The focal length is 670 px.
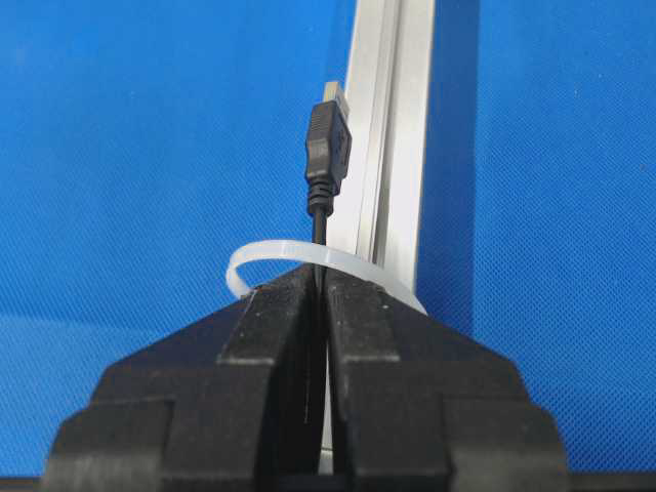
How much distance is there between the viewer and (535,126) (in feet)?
0.840

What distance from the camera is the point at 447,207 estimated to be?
239 millimetres

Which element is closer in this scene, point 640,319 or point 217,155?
point 640,319

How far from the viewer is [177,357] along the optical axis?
8.3cm

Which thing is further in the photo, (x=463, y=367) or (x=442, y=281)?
(x=442, y=281)

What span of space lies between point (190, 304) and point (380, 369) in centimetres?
14.9

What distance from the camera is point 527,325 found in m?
0.219

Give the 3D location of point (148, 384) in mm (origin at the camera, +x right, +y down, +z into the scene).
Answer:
(-20, 15, 76)

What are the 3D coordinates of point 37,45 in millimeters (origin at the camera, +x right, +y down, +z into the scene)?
(-118, -86, 274)

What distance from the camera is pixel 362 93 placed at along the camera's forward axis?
0.237m

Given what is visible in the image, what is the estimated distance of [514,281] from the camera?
0.226 meters

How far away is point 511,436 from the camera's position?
2.71 inches

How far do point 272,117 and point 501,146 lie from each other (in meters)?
0.088

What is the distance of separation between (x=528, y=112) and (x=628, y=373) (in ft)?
0.349

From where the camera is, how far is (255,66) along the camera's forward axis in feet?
0.885

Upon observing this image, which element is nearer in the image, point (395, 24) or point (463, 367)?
point (463, 367)

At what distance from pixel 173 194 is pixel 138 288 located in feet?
0.126

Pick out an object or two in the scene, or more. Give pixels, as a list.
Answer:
- thin black wire (321, 220)
